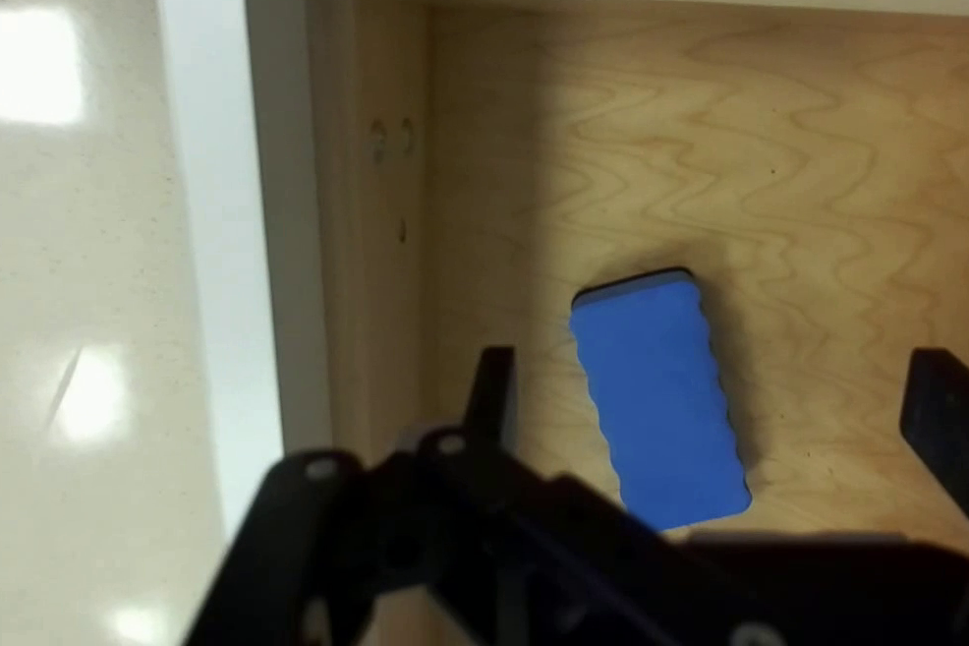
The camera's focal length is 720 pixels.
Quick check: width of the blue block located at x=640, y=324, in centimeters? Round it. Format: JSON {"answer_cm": 5}
